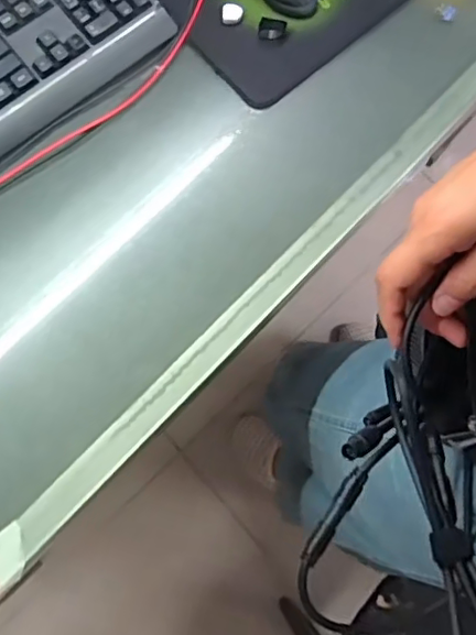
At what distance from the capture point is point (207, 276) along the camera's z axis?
0.571 m

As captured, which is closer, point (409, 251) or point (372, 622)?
point (409, 251)

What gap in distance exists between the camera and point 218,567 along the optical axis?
4.103ft

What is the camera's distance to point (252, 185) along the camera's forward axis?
0.590 metres

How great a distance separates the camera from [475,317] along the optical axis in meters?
0.390

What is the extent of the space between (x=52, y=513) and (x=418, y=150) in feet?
1.511

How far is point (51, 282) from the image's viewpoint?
22.02 inches

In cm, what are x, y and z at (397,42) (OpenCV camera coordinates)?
(16.9, -29.5, 61.4)

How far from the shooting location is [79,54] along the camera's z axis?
0.558m

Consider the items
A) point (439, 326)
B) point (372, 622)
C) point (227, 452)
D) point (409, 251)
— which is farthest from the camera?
point (227, 452)

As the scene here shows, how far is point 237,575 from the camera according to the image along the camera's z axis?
125.1 centimetres

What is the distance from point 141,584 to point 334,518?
0.955 meters

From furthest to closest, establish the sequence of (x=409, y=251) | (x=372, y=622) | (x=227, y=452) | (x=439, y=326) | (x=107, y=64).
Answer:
1. (x=227, y=452)
2. (x=372, y=622)
3. (x=107, y=64)
4. (x=439, y=326)
5. (x=409, y=251)

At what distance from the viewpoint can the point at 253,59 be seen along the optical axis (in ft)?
1.952

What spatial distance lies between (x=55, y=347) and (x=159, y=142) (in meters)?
0.215

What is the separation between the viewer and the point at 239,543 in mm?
1259

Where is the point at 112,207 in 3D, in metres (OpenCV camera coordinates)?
(-0.119, -0.110, 0.575)

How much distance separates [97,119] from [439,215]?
1.218 ft

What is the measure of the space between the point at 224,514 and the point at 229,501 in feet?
0.082

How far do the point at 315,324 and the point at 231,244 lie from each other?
746 mm

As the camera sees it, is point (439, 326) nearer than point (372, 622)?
Yes

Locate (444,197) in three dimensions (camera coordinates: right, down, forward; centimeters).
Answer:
(11.4, -7.0, 33.7)

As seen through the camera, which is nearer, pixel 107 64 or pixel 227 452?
pixel 107 64
